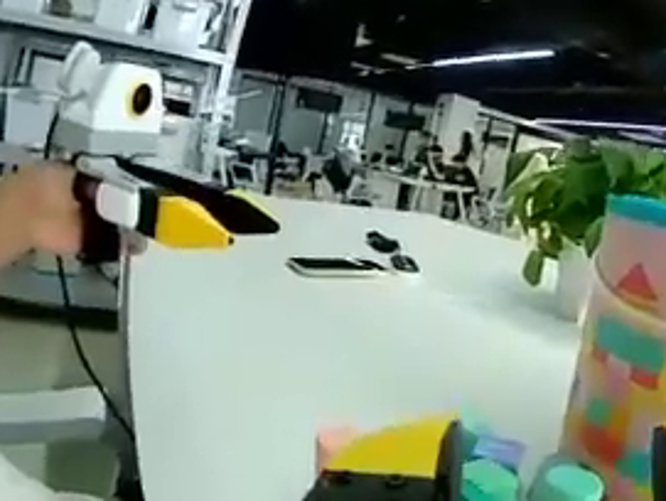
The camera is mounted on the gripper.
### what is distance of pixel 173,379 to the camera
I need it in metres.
0.407

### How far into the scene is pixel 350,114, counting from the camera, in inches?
261.0

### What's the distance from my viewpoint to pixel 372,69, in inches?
248.4

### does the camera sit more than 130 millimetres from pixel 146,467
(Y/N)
Y

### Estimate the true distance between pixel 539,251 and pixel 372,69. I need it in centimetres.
597.1

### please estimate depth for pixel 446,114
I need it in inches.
238.5

